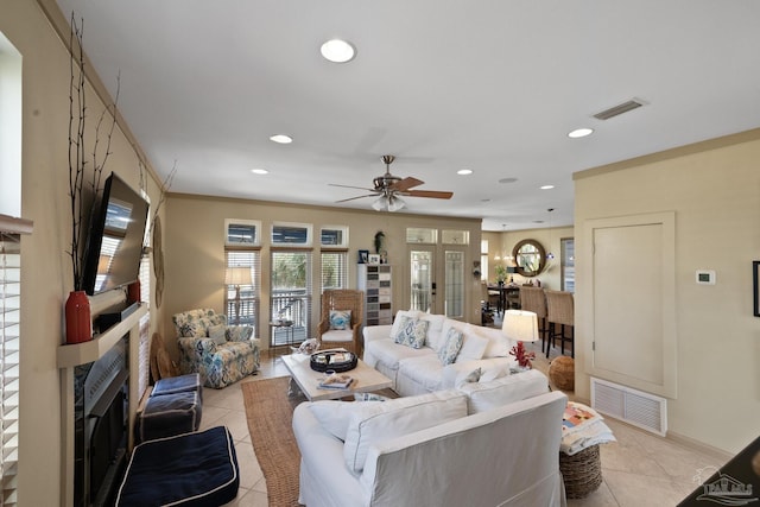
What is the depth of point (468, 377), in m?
2.40
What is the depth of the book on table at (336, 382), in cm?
308.7
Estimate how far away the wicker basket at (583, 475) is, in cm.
221.1
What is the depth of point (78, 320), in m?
1.41
